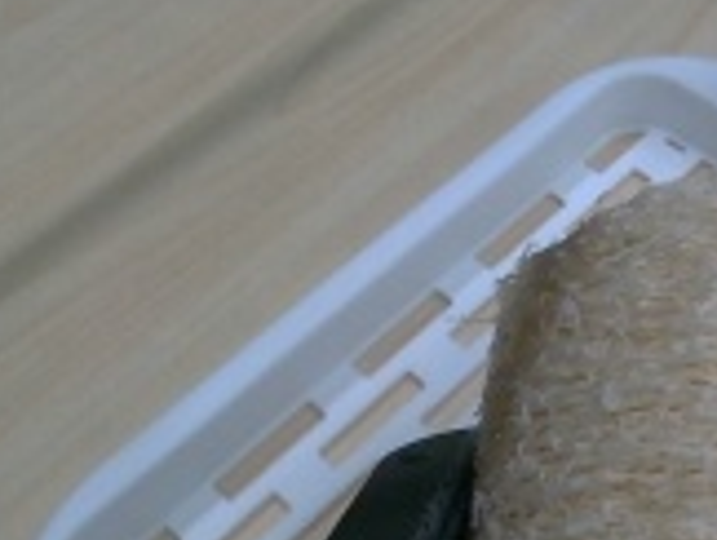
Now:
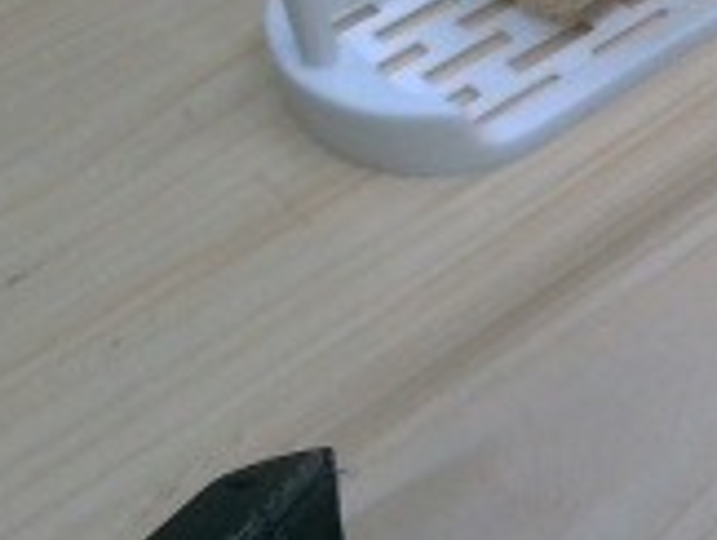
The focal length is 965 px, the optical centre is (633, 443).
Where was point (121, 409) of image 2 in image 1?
out of view
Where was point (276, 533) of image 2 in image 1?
on the gripper
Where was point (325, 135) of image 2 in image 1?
out of view
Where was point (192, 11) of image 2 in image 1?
out of view
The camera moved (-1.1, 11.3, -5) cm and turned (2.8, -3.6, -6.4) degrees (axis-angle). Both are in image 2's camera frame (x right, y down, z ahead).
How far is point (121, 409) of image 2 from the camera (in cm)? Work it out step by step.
Match in image 1: out of view, so can't triangulate
Depth by eye ≈ 16.5 cm
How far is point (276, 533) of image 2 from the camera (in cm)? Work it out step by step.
Match in image 1: it moves with the camera, so can't triangulate
Depth by eye ≈ 8.1 cm
